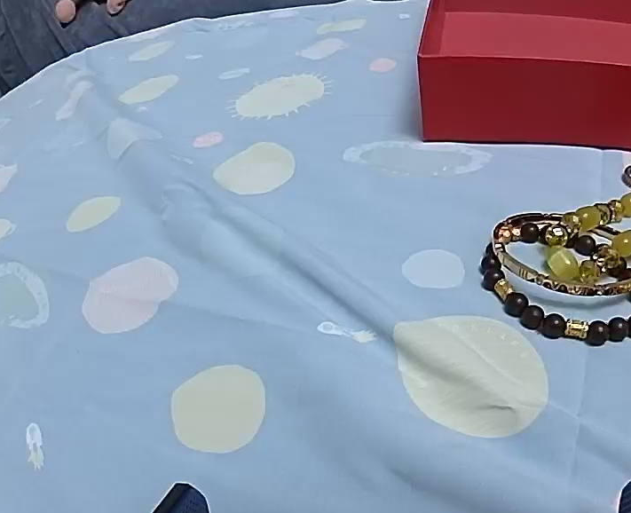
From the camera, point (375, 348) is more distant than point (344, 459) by 1 inch.
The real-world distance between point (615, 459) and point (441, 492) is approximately 2 inches.
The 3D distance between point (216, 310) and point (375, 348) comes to 3 inches.
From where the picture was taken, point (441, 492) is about 5 inches away.
